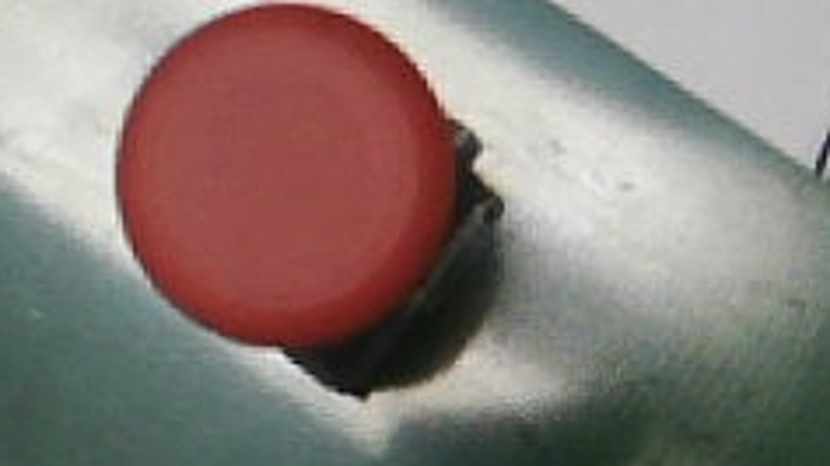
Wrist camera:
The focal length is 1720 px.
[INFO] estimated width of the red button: 3.2cm
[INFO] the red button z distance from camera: 16.1cm
